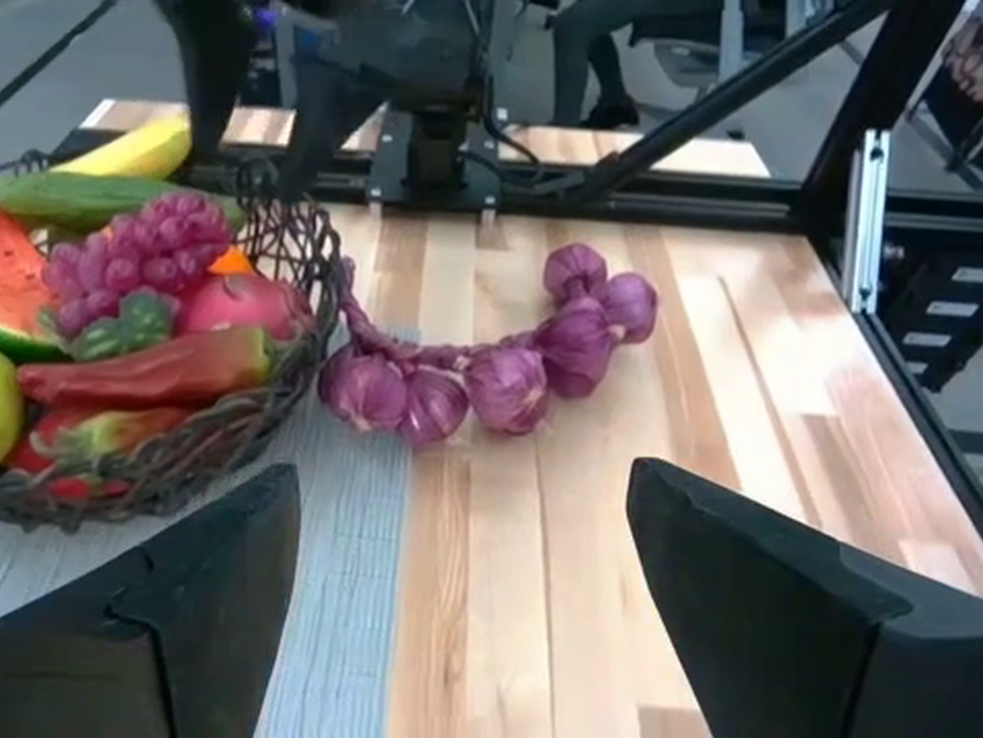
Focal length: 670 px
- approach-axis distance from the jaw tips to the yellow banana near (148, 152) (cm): 39.3
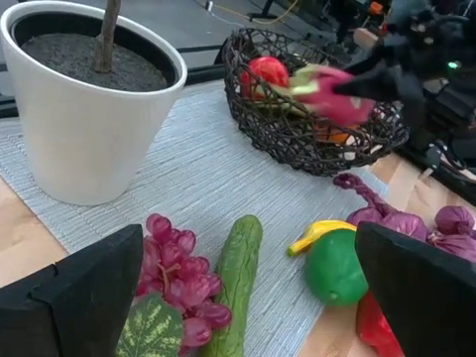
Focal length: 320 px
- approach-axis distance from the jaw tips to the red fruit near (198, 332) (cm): 6.3
